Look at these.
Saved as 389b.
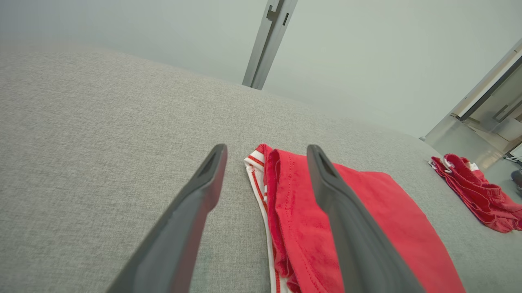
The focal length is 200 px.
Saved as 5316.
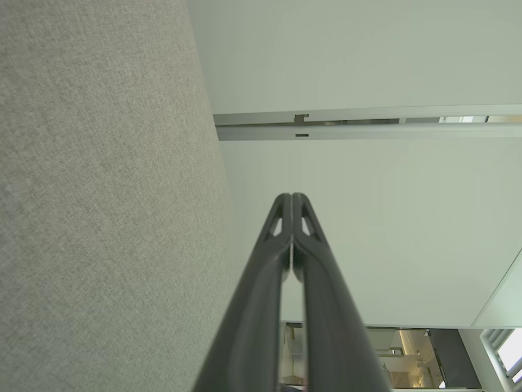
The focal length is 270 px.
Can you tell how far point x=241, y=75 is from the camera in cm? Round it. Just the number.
63
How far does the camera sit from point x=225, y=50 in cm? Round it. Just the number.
60
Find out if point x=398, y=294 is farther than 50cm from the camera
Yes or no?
yes
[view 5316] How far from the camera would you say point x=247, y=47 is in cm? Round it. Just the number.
59
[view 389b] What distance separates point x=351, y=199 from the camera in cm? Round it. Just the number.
7
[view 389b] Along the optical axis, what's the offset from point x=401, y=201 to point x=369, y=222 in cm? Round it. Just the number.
-16
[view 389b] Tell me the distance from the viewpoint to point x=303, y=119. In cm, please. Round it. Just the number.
37
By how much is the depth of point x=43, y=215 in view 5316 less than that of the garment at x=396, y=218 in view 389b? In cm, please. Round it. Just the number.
5
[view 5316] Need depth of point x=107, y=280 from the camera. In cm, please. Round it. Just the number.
19
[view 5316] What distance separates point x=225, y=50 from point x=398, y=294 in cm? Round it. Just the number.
108
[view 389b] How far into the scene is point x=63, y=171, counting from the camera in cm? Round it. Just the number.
15
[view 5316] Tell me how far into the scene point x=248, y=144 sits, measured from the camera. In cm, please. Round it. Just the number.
74
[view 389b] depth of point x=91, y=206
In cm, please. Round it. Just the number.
14
